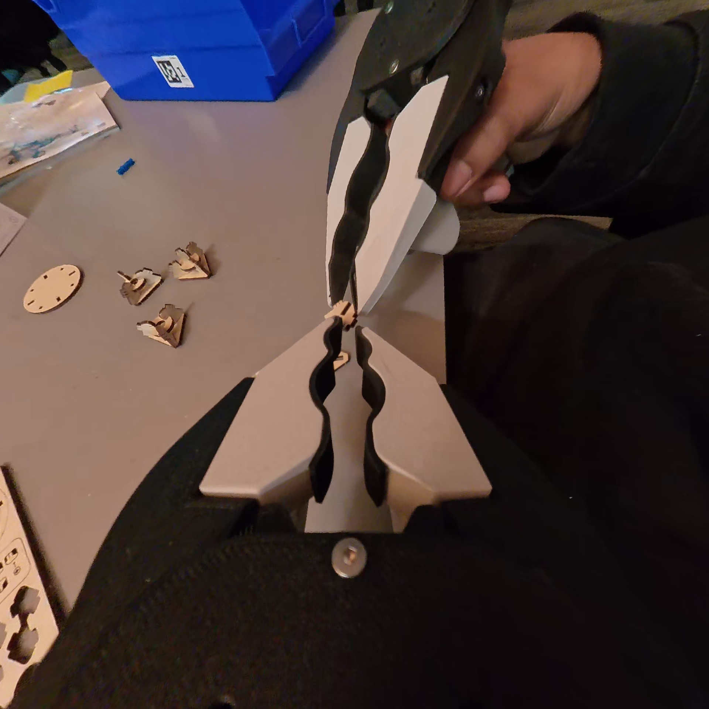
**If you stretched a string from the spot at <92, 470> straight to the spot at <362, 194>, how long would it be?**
23.2 cm.

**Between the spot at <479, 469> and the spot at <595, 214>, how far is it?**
23.5 cm.

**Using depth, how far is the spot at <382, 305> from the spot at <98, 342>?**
22.1 cm.

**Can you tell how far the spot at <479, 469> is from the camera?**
6.9 cm.

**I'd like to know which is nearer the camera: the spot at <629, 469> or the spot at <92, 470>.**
The spot at <629, 469>.

